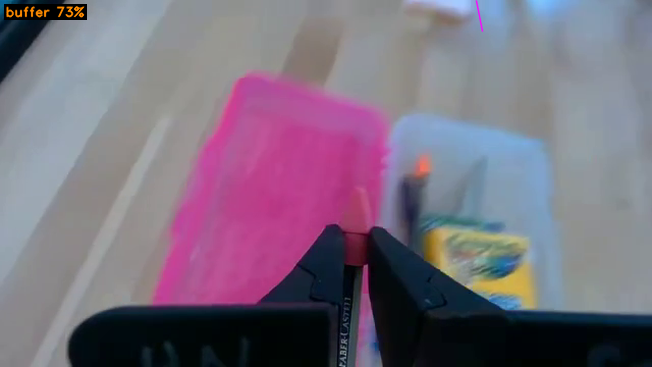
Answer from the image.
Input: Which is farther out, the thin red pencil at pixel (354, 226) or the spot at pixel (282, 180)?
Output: spot at pixel (282, 180)
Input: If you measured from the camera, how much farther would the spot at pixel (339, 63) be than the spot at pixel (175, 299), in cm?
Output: 10.7
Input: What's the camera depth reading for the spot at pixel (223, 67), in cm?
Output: 33.1
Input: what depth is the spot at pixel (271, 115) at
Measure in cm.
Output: 29.9
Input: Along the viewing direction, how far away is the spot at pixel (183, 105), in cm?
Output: 31.0
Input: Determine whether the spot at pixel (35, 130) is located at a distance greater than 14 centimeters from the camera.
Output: yes
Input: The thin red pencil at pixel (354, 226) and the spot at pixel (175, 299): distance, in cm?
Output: 19.5
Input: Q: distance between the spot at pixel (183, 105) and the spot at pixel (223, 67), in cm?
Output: 5.7
